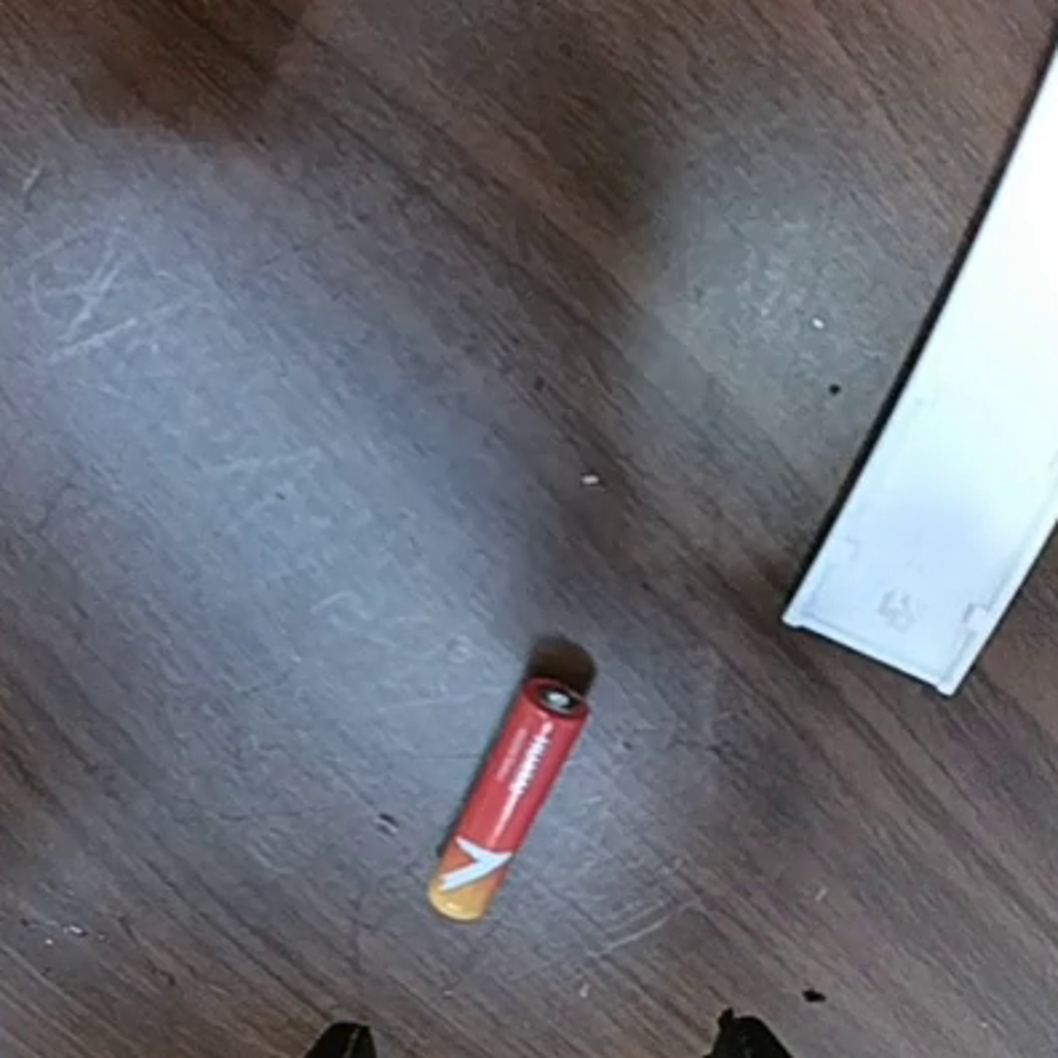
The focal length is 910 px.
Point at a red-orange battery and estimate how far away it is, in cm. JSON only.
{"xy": [535, 738], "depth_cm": 12.7}
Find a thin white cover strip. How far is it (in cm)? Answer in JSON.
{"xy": [1053, 311], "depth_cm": 10.2}
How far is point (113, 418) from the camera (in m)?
0.123
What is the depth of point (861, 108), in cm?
9.7
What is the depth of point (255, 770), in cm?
14.4
